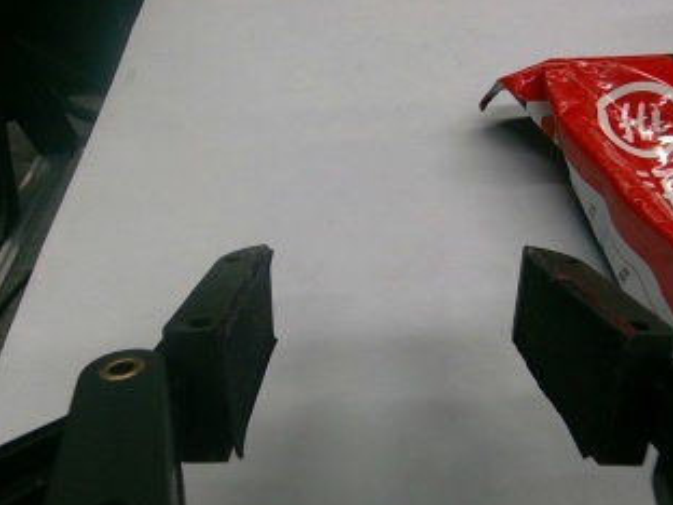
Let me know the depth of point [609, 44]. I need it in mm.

Its depth is about 221 millimetres.

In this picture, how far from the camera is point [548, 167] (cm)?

16.7 centimetres from the camera.

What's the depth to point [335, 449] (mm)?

It's 109 millimetres away.

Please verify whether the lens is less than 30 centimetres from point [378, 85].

yes

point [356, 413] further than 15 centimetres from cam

no

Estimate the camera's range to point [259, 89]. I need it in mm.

209 millimetres from the camera.

